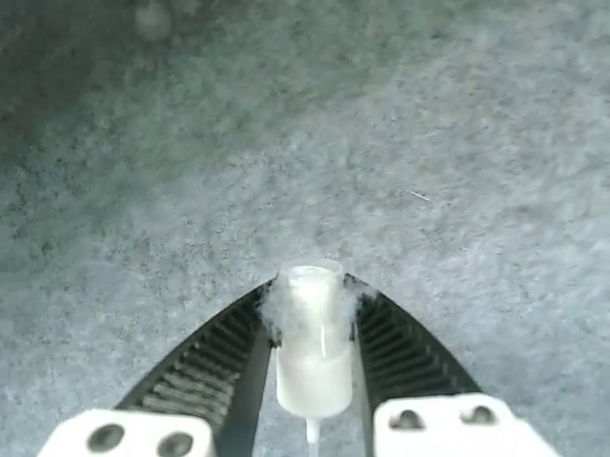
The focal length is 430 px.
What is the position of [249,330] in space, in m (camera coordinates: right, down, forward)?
(-0.014, 0.026, 0.110)

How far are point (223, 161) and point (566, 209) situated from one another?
0.462 feet

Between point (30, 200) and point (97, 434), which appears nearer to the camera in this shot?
point (97, 434)

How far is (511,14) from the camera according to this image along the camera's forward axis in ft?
0.537

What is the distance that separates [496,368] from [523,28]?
133 mm

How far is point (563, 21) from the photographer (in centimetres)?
16.0

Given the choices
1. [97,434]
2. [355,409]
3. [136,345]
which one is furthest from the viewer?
[136,345]

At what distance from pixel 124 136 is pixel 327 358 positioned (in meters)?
0.149

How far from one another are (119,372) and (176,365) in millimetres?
140

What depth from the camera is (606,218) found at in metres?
0.161

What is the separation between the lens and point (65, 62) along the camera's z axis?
0.677 feet

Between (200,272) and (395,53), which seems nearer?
(395,53)

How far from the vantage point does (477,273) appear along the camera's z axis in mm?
172

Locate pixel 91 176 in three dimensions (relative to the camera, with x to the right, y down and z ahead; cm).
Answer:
(-10.2, -2.5, 20.8)

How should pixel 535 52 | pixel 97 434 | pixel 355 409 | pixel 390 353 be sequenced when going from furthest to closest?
pixel 355 409 > pixel 535 52 > pixel 390 353 > pixel 97 434

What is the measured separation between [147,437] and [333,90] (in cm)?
14.7

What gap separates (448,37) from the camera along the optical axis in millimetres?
169

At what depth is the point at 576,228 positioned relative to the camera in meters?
0.164

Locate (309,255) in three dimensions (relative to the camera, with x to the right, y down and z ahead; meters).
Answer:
(0.002, 0.012, 0.187)

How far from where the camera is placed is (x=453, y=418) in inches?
2.84

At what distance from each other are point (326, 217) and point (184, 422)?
0.120 meters

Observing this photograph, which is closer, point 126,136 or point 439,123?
point 439,123

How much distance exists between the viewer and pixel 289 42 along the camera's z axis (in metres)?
0.183
